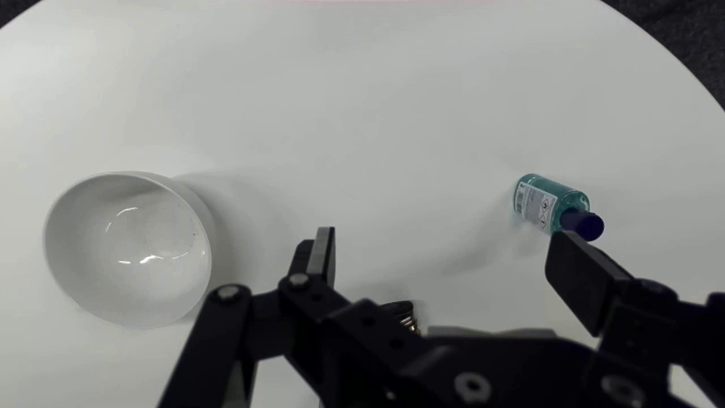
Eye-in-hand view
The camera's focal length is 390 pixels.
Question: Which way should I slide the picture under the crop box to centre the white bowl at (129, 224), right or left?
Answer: Right

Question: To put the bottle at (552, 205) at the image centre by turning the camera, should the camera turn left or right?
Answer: Right

